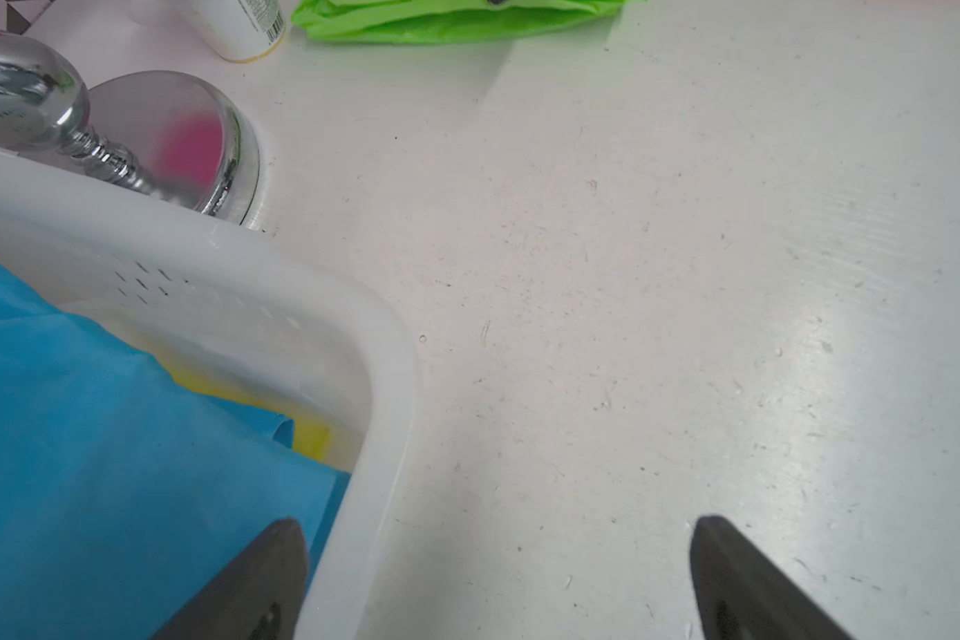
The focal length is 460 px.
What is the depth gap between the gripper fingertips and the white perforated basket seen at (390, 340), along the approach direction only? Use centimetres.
5

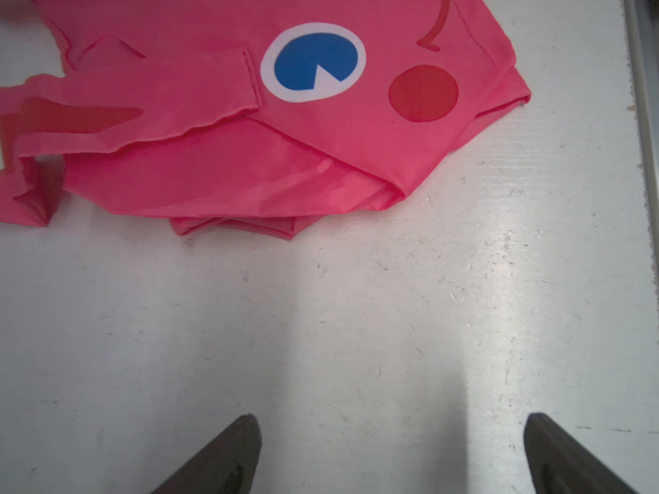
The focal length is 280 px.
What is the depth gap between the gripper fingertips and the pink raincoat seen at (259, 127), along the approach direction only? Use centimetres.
9

